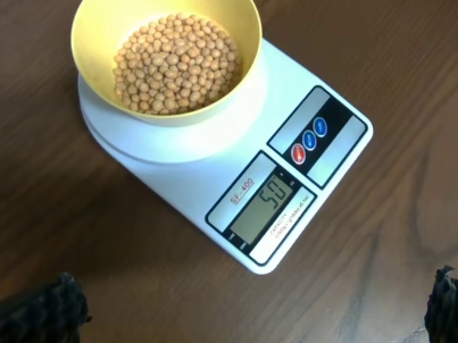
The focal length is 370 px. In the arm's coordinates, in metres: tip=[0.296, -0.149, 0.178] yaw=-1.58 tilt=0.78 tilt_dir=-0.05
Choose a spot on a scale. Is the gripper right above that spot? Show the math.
Scale: pixel (284, 185)
Spot straight below the gripper: (245, 295)
Error right in the image ≈ 0.027 m
Error up in the image ≈ 0.079 m
Image right, in the arm's axes = (cos(yaw), sin(yaw)) = (cos(-1.58), sin(-1.58)) = (-0.009, -1.000)
Image up, in the arm's axes = (-sin(yaw), cos(yaw)) = (1.000, -0.009)
Move = error right · image right + error up · image up = 0.027 · (-0.009, -1.000) + 0.079 · (1.000, -0.009) = (0.079, -0.028) m
New position = tip + move = (0.296, -0.149) + (0.079, -0.028) = (0.375, -0.177) m
Distance to move = √(0.079² + (-0.028)²) = 0.084 m
Lined up (within 0.02 m)? 0.084 ≥ 0.02, so no
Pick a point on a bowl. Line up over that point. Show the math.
Bowl: pixel (229, 9)
Spot straight below the gripper: (245, 295)
Error right in the image ≈ -0.018 m
Error up in the image ≈ 0.195 m
Image right, in the arm's axes = (cos(yaw), sin(yaw)) = (cos(-1.58), sin(-1.58)) = (-0.009, -1.000)
Image up, in the arm's axes = (-sin(yaw), cos(yaw)) = (1.000, -0.009)
Move = error right · image right + error up · image up = -0.018 · (-0.009, -1.000) + 0.195 · (1.000, -0.009) = (0.195, 0.016) m
New position = tip + move = (0.296, -0.149) + (0.195, 0.016) = (0.491, -0.133) m
Distance to move = √(0.195² + 0.016²) = 0.196 m
Lined up before the move (within 0.02 m)? 0.196 ≥ 0.02, so no
